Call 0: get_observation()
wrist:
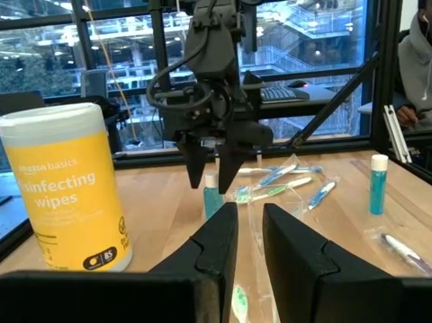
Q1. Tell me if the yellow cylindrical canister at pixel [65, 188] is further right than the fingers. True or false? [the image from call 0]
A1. false

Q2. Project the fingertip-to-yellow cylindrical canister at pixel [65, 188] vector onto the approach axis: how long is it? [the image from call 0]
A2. 19 centimetres

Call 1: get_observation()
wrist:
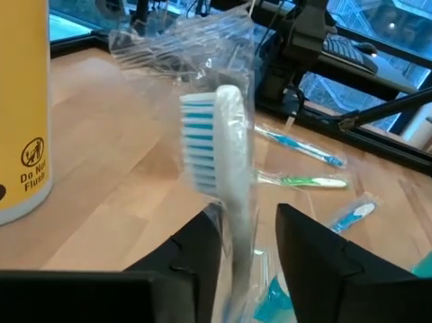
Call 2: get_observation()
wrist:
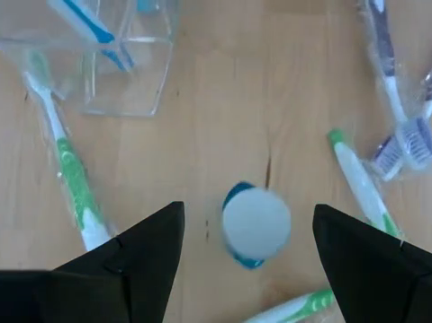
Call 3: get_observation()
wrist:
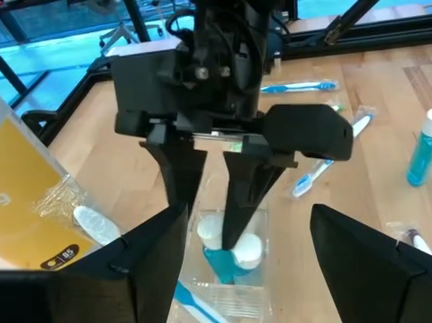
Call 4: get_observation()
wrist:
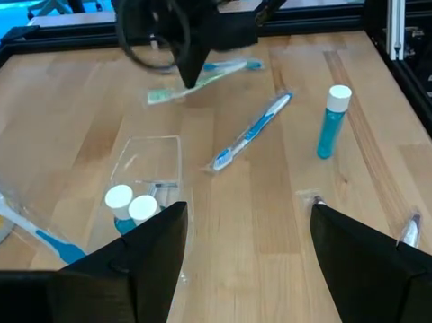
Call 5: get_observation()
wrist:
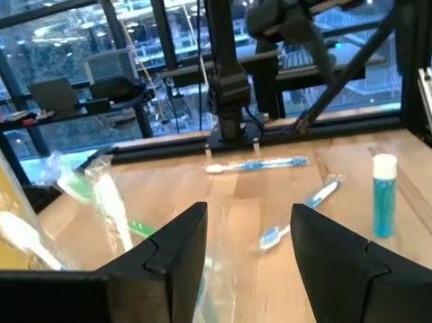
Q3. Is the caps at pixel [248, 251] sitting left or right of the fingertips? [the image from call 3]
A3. right

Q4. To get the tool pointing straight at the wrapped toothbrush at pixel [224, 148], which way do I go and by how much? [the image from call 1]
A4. left: 1 centimetre, then up: 3 centimetres

